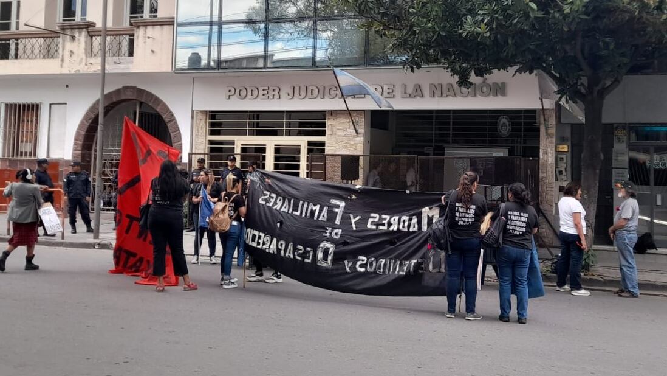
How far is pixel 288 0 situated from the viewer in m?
16.2

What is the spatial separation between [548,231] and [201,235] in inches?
321

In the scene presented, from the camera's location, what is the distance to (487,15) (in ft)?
32.4

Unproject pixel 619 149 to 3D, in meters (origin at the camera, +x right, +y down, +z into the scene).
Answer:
(6.94, -0.92, 14.88)

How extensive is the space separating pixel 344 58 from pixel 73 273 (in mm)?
8739

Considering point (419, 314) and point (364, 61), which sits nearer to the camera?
point (419, 314)

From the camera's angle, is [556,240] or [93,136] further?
[93,136]

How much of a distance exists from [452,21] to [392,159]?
3956 mm

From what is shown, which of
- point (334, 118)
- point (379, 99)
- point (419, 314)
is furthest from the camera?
point (334, 118)

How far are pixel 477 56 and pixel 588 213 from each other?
3.53 meters

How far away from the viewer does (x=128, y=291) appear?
27.8ft

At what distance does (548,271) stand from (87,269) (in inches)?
316

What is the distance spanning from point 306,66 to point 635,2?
8.48m

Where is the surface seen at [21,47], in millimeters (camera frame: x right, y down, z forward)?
(-9797, -4417, 19250)

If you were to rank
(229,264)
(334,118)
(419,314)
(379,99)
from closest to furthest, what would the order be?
(419,314), (229,264), (379,99), (334,118)

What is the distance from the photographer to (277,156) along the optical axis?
17.6 m

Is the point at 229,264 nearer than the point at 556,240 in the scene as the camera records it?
Yes

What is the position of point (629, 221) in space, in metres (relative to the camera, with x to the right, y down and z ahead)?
(4.66, 0.52, 9.67)

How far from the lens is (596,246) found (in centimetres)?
1483

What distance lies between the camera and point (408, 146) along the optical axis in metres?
18.6

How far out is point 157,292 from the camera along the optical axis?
8461 millimetres

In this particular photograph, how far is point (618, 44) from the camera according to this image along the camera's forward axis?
1045cm

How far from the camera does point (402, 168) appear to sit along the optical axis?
13.7m
